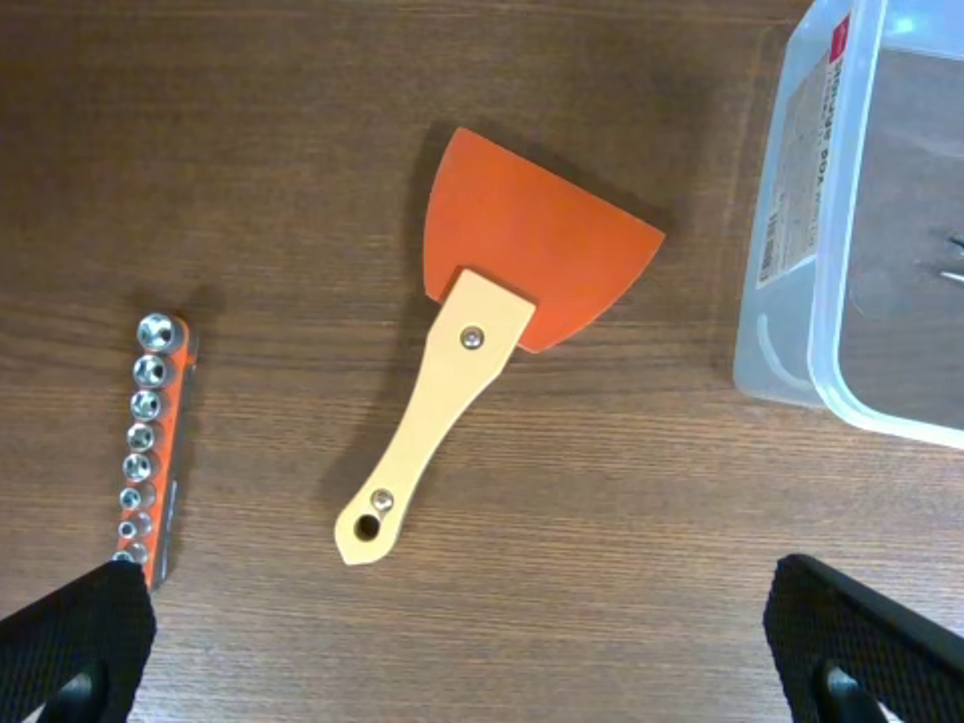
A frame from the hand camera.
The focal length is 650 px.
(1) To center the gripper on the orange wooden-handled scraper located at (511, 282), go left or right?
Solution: right
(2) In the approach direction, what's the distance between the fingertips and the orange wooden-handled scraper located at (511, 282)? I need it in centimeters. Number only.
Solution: 18.7
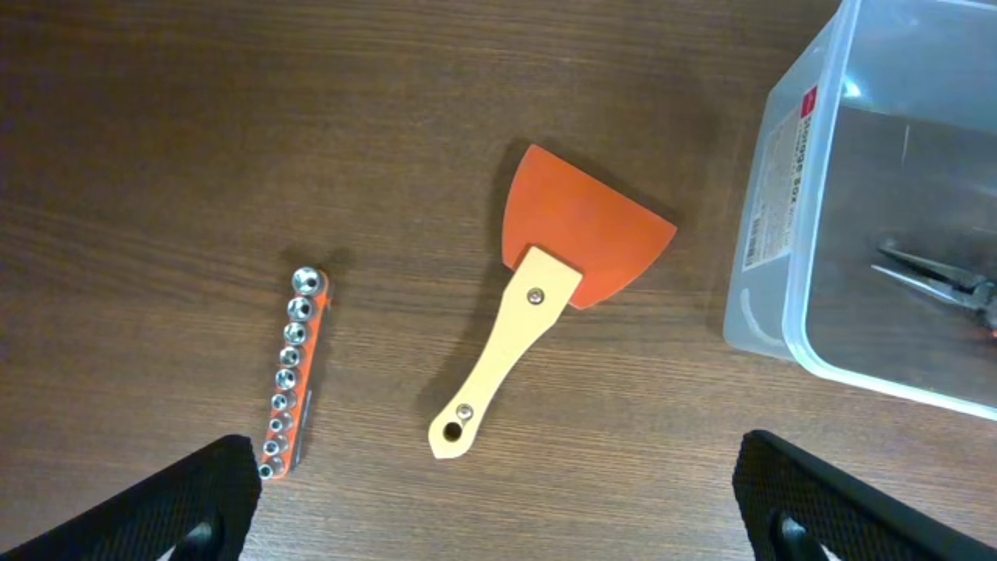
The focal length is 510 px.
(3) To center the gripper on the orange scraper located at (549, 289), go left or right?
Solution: right
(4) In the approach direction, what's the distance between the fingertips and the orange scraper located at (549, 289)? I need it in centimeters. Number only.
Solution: 18.4
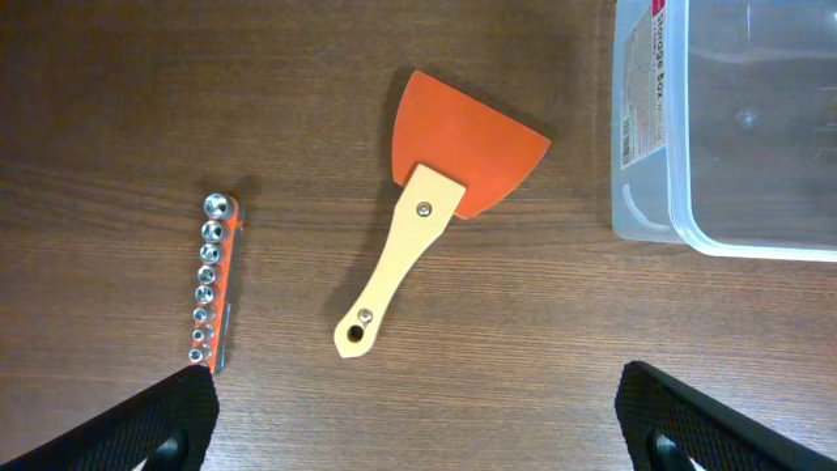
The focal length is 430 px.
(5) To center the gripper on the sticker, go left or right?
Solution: right
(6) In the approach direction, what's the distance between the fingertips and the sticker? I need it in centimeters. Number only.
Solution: 17.0
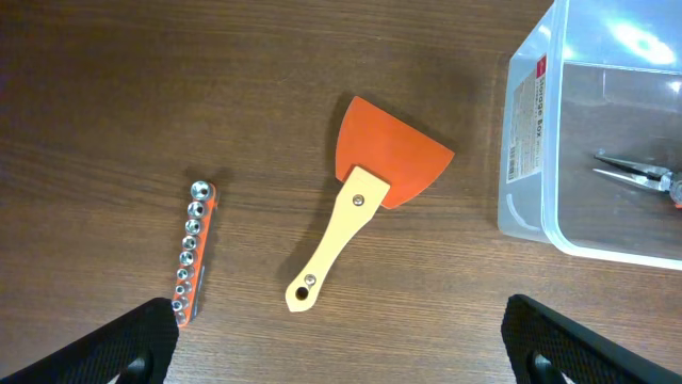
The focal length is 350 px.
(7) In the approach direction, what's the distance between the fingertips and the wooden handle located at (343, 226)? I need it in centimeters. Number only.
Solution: 17.1
